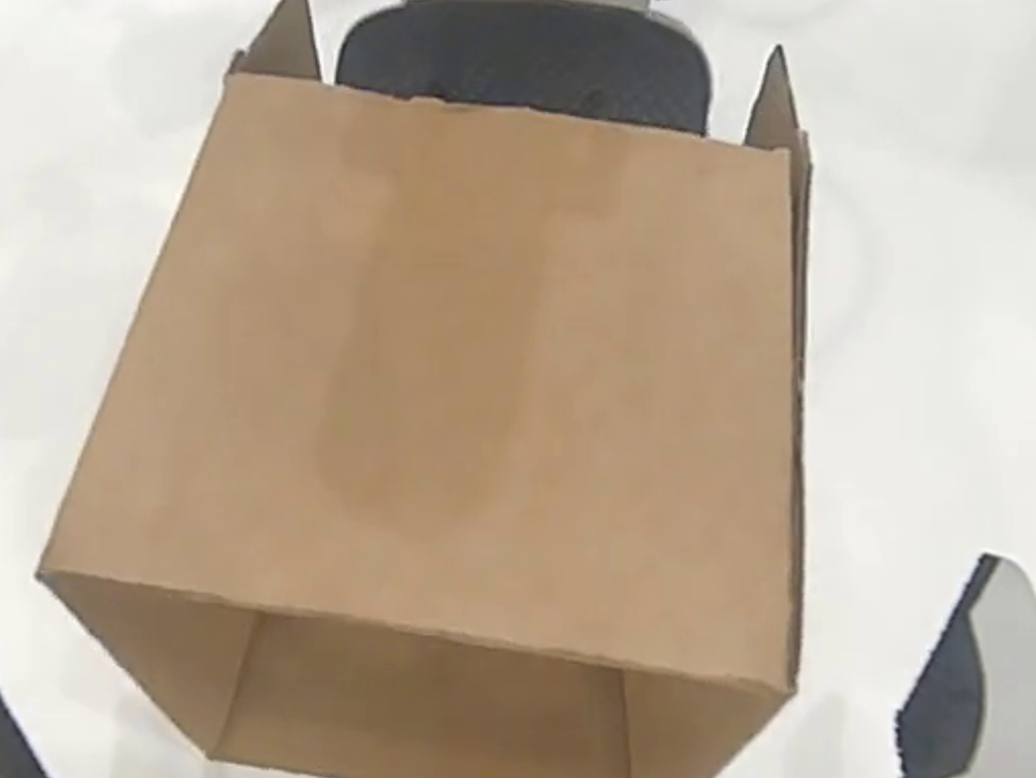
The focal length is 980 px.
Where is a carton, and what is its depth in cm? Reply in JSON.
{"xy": [448, 414], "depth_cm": 11.5}
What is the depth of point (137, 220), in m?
0.232
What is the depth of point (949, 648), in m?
0.106
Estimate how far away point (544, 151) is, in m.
0.134
